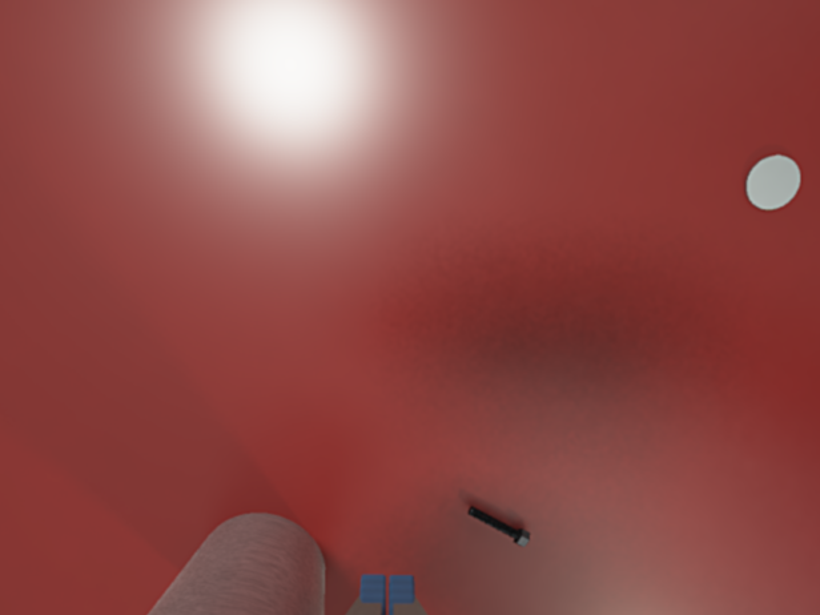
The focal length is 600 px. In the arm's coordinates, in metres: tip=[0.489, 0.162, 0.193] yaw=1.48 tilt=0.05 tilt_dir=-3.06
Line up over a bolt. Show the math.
Bolt: at (501, 526)
Where the gripper would land: (392, 413)
Error right in the picture ≈ 0.044 m
Error up in the picture ≈ -0.046 m
Picture right, in the arm's axes = (cos(yaw), sin(yaw)) = (cos(1.48), sin(1.48)) = (0.091, 0.996)
Picture up, in the arm's axes = (-sin(yaw), cos(yaw)) = (-0.996, 0.091)
Move = error right · picture right + error up · picture up = 0.044 · (0.091, 0.996) + (-0.046) · (-0.996, 0.091) = (0.050, 0.040) m
New position = tip + move = (0.489, 0.162) + (0.050, 0.040) = (0.539, 0.202) m
Length of the move = √(0.050² + 0.040²) = 0.064 m
Lined up to begin with (within 0.02 m)? 0.064 ≥ 0.02, so no
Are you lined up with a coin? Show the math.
Coin: at (772, 183)
Where the gripper would land: (392, 413)
Error right in the picture ≈ 0.130 m
Error up in the picture ≈ 0.088 m
Picture right, in the arm's axes = (cos(yaw), sin(yaw)) = (cos(1.48), sin(1.48)) = (0.091, 0.996)
Picture up, in the arm's axes = (-sin(yaw), cos(yaw)) = (-0.996, 0.091)
Move = error right · picture right + error up · picture up = 0.130 · (0.091, 0.996) + 0.088 · (-0.996, 0.091) = (-0.076, 0.137) m
New position = tip + move = (0.489, 0.162) + (-0.076, 0.137) = (0.413, 0.299) m
Length of the move = √((-0.076)² + 0.137²) = 0.157 m
Lined up (within 0.02 m)? 0.157 ≥ 0.02, so no
